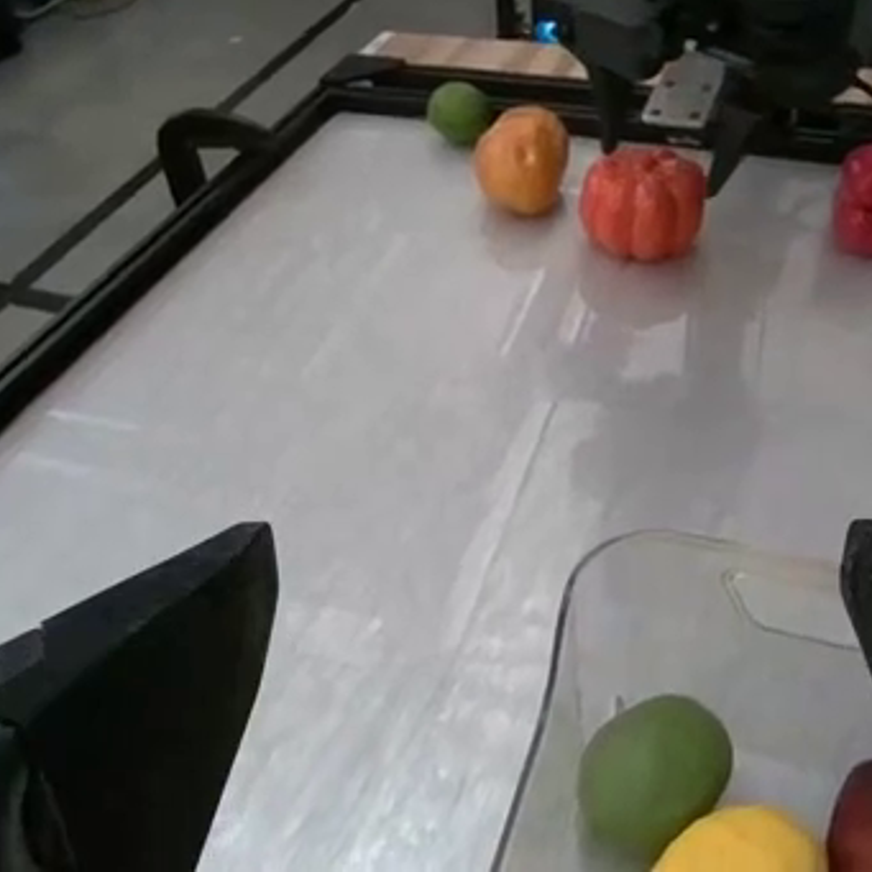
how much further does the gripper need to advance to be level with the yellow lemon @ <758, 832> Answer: ~3.8 in
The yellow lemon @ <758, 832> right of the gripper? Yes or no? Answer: yes
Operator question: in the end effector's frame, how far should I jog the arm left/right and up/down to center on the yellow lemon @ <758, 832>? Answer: right 2.9 in / down 5.9 in
